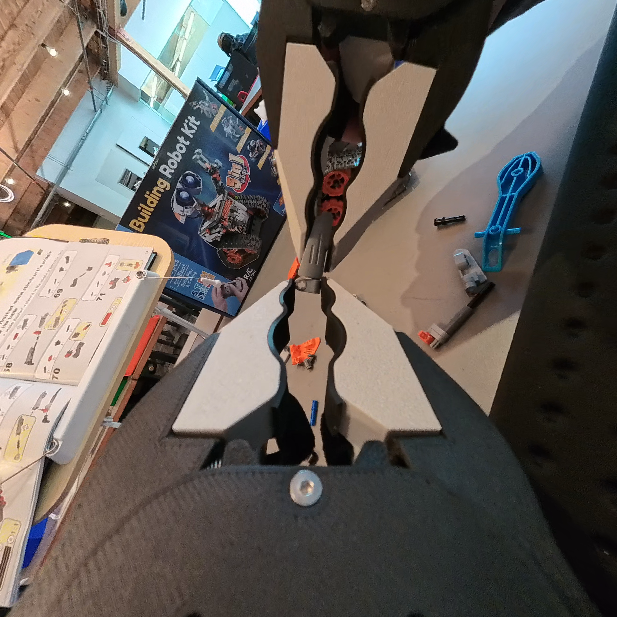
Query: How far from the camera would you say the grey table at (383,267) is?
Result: 27.1 cm.
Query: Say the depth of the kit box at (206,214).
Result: It's 43.8 cm away.
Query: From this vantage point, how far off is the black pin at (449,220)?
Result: Somewhere near 22.8 cm.
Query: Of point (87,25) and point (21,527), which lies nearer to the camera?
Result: Point (21,527) is closer to the camera.
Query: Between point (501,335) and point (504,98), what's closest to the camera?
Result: It looks like point (501,335) is nearer.
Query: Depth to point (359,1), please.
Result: 9.9 cm, roughly.
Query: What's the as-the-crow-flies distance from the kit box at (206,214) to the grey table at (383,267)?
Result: 32.3 cm or so.
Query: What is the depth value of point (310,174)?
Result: I'd estimate 13.3 cm.
